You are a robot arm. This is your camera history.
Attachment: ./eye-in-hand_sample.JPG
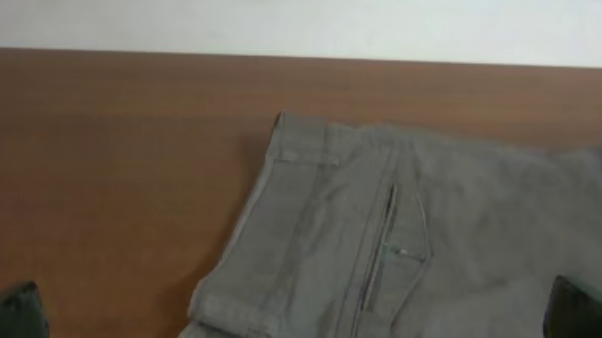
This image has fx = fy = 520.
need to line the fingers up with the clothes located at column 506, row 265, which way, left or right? right
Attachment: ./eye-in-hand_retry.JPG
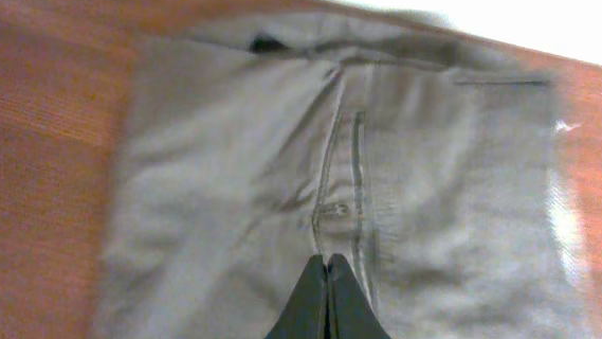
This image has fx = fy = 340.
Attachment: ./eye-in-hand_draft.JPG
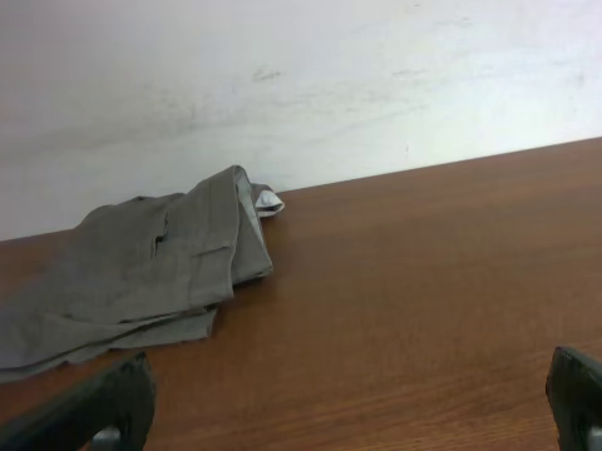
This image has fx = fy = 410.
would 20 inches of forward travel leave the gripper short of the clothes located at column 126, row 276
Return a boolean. false
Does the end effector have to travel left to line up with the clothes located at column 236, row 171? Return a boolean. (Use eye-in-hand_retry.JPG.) true
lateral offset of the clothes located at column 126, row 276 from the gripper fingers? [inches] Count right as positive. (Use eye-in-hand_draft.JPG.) -9.1
